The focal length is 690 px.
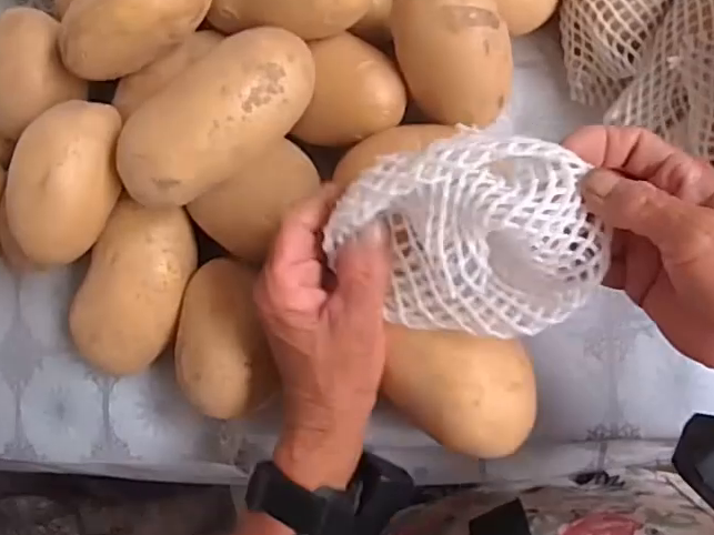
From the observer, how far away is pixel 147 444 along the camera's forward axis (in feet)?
1.438

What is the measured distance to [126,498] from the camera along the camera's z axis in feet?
2.683

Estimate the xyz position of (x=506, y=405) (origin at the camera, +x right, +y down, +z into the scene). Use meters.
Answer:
(0.072, 0.067, 0.322)

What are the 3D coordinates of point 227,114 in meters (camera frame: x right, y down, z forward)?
(-0.066, -0.078, 0.336)

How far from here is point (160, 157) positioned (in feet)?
1.110

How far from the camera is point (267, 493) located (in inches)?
12.53

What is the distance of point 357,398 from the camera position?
32.7 cm

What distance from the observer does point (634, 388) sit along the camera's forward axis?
37.7 centimetres

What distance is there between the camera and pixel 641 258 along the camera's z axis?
11.77 inches

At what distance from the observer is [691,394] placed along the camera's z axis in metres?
0.369

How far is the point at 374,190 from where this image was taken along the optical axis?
0.973 ft

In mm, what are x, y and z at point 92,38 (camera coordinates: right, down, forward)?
(-148, -128, 344)
